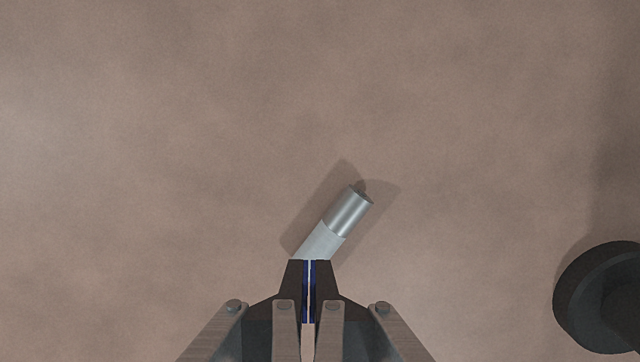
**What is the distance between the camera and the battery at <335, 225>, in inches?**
Somewhere near 9.6 in.

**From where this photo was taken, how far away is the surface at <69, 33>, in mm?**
Approximately 220 mm.

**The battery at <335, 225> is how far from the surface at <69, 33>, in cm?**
Just about 19.5 cm.

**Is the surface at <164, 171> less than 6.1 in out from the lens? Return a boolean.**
false

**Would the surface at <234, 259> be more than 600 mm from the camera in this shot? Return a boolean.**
false

